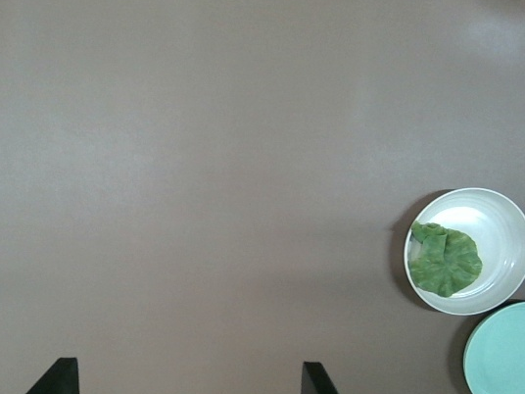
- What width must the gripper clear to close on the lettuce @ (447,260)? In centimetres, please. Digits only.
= 10.7
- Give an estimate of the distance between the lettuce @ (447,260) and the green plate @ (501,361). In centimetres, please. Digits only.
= 20.4
